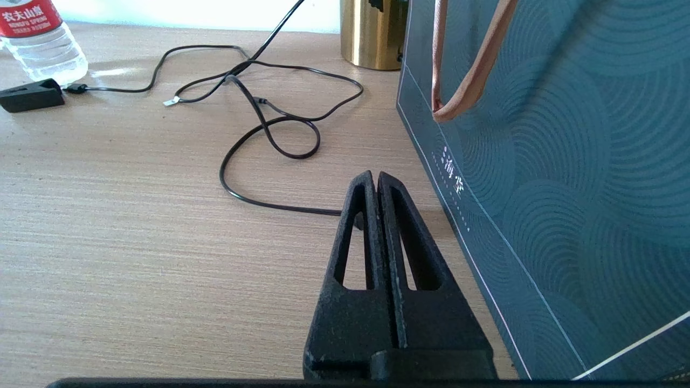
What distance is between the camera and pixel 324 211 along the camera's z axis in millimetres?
275

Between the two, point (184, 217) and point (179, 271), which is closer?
point (179, 271)

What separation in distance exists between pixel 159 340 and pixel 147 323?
0.016m

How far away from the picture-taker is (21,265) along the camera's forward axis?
0.246m

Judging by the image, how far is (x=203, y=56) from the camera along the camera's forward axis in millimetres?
473

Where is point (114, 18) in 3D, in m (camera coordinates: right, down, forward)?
(-0.378, -0.288, 0.557)

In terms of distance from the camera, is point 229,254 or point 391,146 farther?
point 391,146

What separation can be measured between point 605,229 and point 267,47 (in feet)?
1.554

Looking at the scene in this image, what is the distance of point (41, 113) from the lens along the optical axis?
383 millimetres

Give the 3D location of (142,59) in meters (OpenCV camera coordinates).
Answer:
(-0.281, -0.186, 0.471)

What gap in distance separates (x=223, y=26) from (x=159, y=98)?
0.666 ft

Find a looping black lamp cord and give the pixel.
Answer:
(269, 135)

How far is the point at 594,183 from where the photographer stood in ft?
0.418

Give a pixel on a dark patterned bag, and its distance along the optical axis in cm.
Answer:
(566, 161), 13.9 cm

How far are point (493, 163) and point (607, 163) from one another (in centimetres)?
7.0

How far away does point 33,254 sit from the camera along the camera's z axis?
0.830ft

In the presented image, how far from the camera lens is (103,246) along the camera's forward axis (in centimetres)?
25.7

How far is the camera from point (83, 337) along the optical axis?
0.209 meters

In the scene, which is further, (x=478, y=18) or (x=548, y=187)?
(x=478, y=18)
